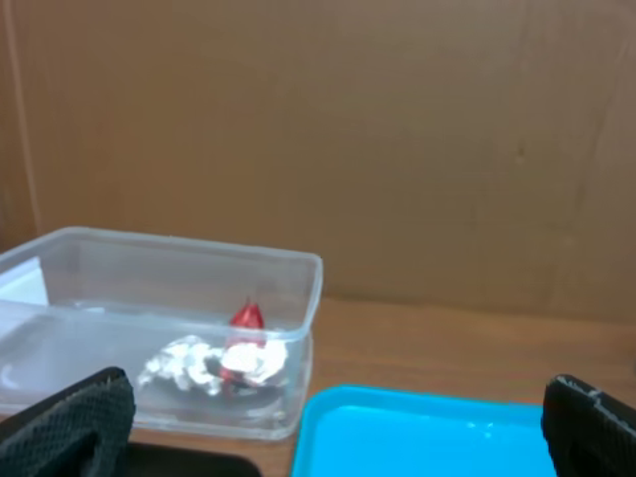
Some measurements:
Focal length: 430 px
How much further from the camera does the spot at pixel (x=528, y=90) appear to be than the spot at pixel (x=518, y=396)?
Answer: 91 millimetres
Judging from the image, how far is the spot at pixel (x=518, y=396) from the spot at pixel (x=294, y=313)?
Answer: 269 millimetres
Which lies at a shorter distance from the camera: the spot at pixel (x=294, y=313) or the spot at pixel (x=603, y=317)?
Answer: the spot at pixel (x=294, y=313)
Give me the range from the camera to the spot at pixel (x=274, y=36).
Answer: 553 millimetres
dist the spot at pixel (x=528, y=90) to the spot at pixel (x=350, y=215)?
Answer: 288 millimetres
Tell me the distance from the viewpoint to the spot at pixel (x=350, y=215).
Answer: 615 millimetres
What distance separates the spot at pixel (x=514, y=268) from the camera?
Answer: 623 millimetres
